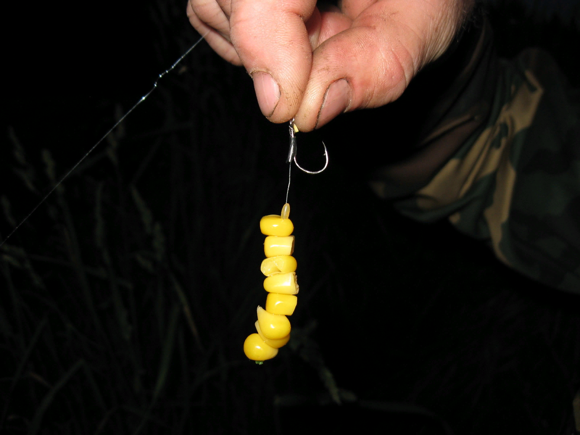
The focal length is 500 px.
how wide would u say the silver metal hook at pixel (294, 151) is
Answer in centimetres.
1.4

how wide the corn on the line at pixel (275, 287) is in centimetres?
1.0

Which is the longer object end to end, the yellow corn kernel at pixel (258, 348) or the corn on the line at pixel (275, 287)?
corn on the line

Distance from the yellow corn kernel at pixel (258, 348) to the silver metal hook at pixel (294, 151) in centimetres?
6.5

